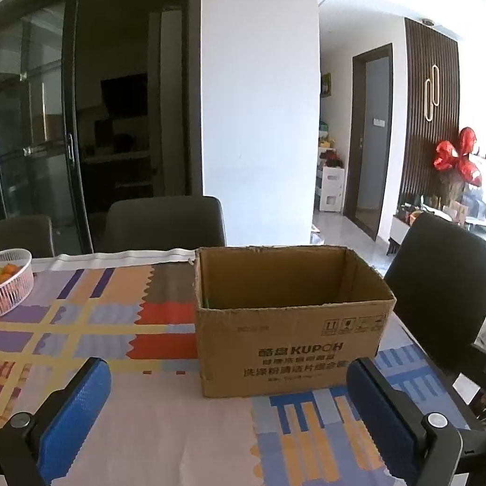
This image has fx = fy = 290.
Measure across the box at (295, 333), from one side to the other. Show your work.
Physical size ≈ 20.4 cm
Edge pixels: (294, 246), (296, 391)
Size in the image = √((296 − 294)² + (391 − 246)²) = 145 px
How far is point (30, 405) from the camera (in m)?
0.32
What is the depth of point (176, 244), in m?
0.87
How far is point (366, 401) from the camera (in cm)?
9.1
